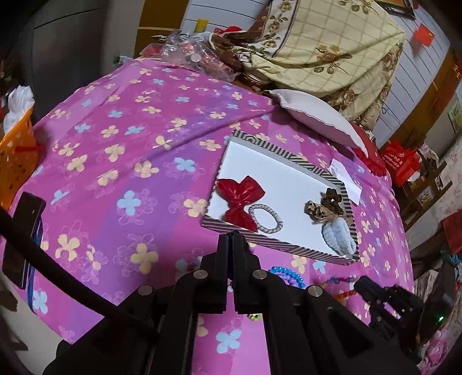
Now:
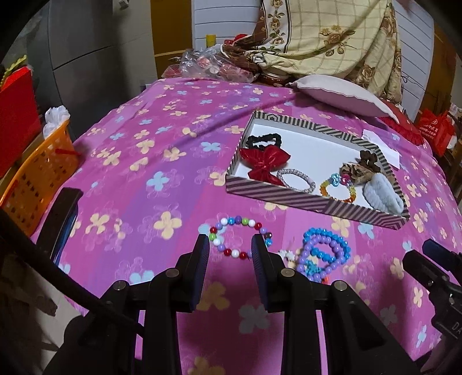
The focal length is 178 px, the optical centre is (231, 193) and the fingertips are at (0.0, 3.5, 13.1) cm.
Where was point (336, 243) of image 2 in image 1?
[294, 280]
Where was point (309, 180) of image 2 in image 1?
[277, 218]
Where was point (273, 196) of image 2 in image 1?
[245, 235]
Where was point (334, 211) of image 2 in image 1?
[296, 252]
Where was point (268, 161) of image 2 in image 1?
[243, 197]
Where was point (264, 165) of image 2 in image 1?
[239, 202]
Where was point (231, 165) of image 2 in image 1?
[208, 198]
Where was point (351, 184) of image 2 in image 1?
[313, 221]
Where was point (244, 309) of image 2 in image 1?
[220, 335]
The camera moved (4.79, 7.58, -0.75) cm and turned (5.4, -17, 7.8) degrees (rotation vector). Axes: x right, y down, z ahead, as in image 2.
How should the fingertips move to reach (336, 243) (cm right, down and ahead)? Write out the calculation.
Same point in image 1: (294, 280)
Lens distortion: too large to triangulate
Estimated depth ≈ 20.1 cm
Right of the camera ≈ 14.1 cm
Down from the camera ≈ 6.7 cm
From the fingertips = (right, down, depth) - fingertips = (14.1, 6.7, 20.1) - (0.0, 3.5, 13.1) = (14.1, 3.2, 7.0) cm
Between the fingers? no
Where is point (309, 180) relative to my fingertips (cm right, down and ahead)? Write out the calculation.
Same point in image 1: (277, 218)
Lens distortion: small
Without the rotation = (277, 218) rotated by (-5.4, 17, -7.8) degrees = (346, 229)
Shift in y = 229 - 180 = 49 px
Pixels from centre = 229 - 193 = 36 px
Depth = (focal length × move down - pixels from centre × move ahead) / shift = (178 × 7.58 - 36 × (-0.75)) / 49 = (1349.24 - (-27)) / 49 = 1376.24 / 49 = 28.1 cm
Right of the camera ≈ 13.2 cm
Down from the camera ≈ -2.2 cm
From the fingertips = (right, down, depth) - fingertips = (13.2, -2.2, 28.1) - (0.0, 3.5, 13.1) = (13.2, -5.7, 15.0) cm
Between the fingers? no
